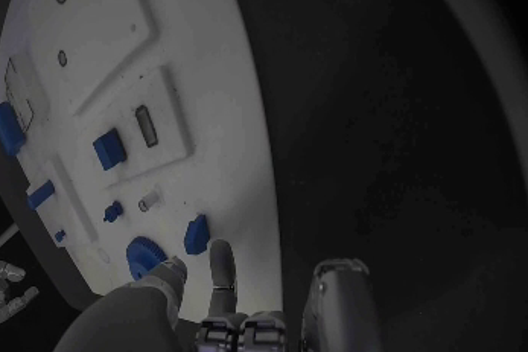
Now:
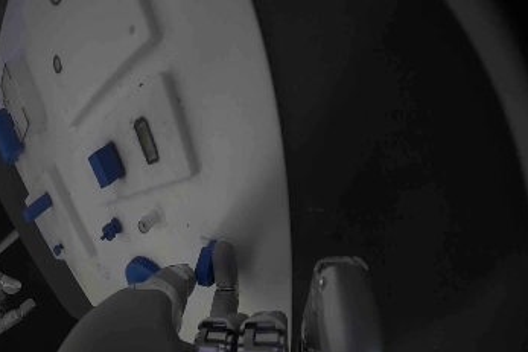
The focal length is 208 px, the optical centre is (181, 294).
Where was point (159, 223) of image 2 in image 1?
[157, 202]
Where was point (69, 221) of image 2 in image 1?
[71, 207]
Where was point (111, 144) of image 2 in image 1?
[114, 130]
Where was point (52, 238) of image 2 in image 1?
[54, 225]
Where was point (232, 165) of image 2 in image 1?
[222, 146]
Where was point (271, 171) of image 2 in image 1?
[257, 149]
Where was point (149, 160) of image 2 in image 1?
[149, 144]
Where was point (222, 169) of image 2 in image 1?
[215, 150]
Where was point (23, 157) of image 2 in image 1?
[25, 148]
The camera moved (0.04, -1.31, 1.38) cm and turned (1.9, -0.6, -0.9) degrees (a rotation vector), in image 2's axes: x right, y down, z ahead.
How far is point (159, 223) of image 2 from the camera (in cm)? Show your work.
Same point in image 1: (157, 202)
Lens distortion: too large to triangulate
Depth ≈ 17.0 cm
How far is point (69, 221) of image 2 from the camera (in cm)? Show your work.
Same point in image 1: (71, 207)
Lens distortion: too large to triangulate
Depth ≈ 23.4 cm
